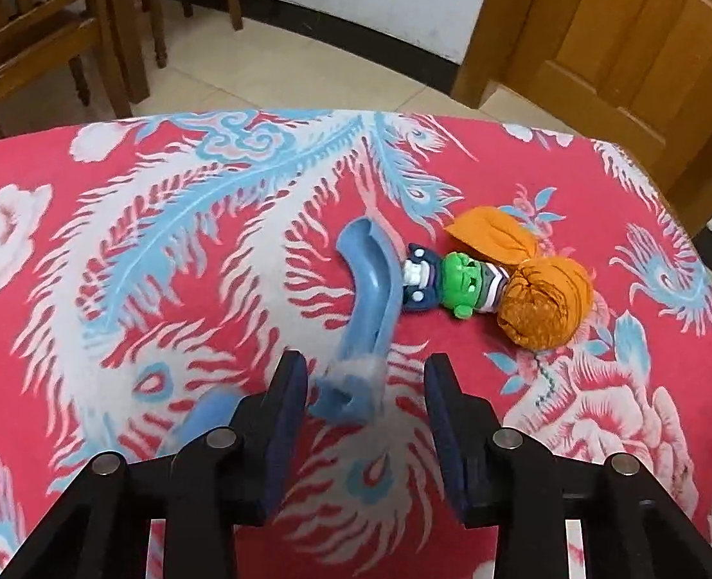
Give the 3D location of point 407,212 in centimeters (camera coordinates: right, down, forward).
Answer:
(2.4, -3.6, 18.4)

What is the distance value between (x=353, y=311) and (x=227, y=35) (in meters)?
1.62

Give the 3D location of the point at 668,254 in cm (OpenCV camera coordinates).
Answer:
(20.4, -1.9, 20.1)

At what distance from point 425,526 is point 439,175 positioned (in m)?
0.17

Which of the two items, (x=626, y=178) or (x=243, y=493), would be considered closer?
(x=243, y=493)

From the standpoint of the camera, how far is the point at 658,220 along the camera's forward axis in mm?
216

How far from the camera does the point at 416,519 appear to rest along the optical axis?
0.12 m

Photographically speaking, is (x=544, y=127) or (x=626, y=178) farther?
(x=544, y=127)

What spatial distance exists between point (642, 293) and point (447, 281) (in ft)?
0.43

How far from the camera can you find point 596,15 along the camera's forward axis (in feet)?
2.93

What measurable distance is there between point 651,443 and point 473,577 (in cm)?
10.4

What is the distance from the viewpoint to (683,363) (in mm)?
160

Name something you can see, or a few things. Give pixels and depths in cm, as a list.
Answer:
- red floral tablecloth (57, 335): 12.8 cm

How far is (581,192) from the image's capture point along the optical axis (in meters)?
0.21

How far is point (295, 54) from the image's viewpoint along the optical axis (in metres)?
1.25

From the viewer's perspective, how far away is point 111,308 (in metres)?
0.14

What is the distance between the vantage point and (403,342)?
0.15 m
